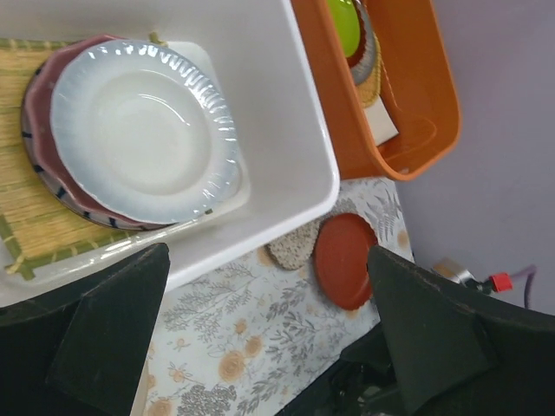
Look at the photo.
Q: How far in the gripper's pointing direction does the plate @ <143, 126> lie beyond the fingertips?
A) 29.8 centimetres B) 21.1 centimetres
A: B)
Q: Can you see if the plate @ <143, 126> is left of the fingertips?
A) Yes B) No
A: A)
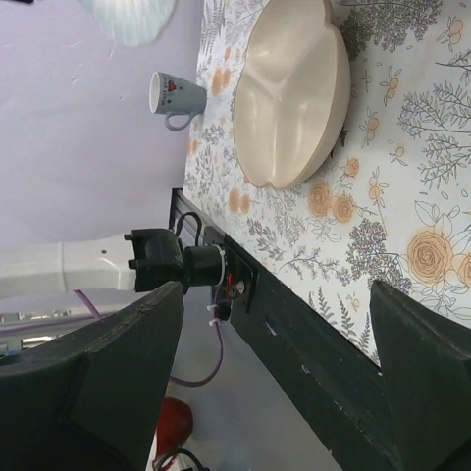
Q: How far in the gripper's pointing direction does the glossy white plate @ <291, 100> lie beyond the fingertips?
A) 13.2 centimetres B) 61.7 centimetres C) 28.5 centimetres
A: C)
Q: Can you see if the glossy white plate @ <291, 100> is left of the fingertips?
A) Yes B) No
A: B)
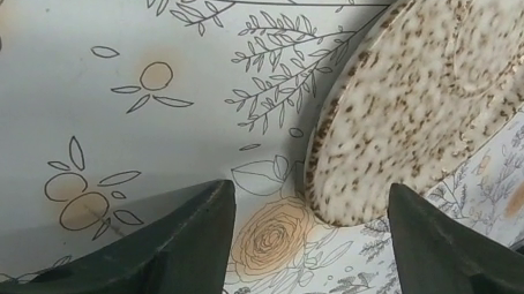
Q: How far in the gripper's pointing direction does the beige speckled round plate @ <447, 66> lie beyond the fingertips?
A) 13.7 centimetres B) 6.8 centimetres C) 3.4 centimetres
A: B)
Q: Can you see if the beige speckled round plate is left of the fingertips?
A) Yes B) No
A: B)
